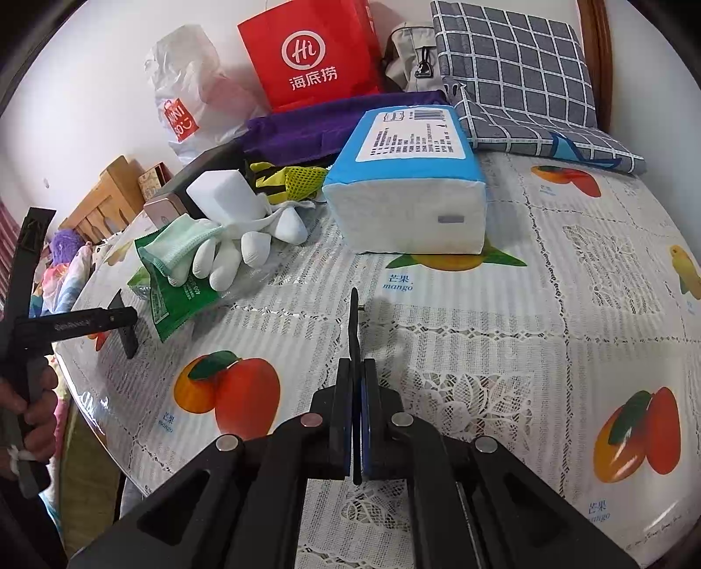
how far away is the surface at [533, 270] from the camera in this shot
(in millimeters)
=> I'd estimate 140 millimeters.
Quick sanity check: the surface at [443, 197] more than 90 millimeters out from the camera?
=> Yes.
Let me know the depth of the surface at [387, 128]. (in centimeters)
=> The surface at [387, 128] sits about 17.2 centimeters away.
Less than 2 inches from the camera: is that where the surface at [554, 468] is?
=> No.
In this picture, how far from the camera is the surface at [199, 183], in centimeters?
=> About 19.7 centimeters from the camera.
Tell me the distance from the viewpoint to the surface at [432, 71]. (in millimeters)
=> Roughly 317 millimeters from the viewpoint.
